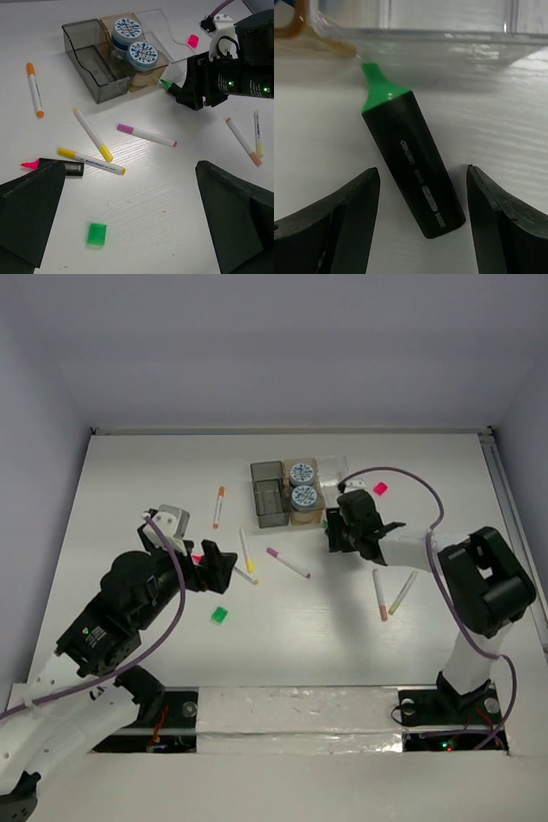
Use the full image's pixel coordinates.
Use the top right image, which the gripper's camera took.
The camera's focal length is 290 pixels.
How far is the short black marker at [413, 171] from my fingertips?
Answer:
10 mm
